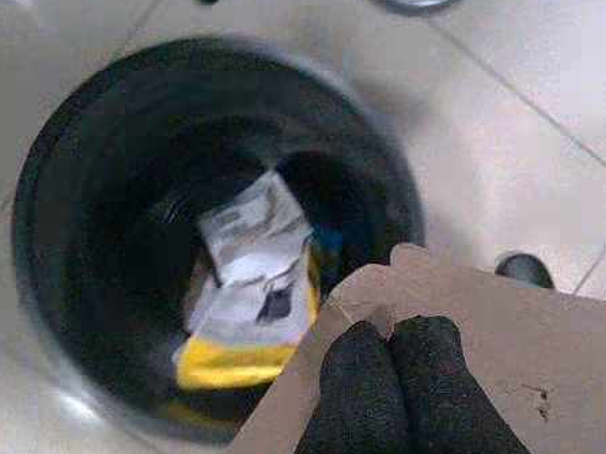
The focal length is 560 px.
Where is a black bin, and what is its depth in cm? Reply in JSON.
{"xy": [86, 215], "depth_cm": 39.7}
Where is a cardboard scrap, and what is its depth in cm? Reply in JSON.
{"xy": [601, 419], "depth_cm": 12.7}
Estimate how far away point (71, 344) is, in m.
0.362
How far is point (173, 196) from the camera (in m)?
0.571
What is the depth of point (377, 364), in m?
0.079
